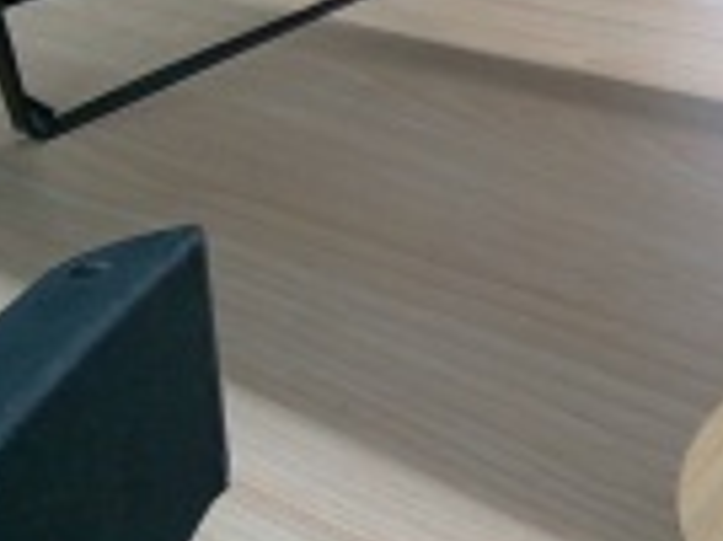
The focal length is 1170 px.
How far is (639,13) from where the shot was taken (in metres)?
0.527

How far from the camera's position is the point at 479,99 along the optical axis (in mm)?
468

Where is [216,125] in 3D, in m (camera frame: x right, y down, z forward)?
(-0.055, -0.058, 0.480)

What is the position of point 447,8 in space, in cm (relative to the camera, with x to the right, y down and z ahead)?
(4.3, -12.8, 56.6)

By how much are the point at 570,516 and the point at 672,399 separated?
0.157 feet

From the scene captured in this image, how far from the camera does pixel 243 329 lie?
0.350 m

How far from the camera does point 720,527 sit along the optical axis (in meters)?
0.139

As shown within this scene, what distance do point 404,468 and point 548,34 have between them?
11.29 inches

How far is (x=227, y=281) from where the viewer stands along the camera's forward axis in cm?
37.6

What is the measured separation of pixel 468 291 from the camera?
1.137 feet

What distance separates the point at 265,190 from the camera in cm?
42.5

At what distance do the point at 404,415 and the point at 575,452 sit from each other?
0.155 ft

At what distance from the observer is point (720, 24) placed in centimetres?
50.1

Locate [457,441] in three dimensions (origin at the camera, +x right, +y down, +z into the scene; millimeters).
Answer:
(25, 42, 290)

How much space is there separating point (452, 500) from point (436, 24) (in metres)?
0.324

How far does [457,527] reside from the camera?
264 millimetres

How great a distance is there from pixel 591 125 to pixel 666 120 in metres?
0.028
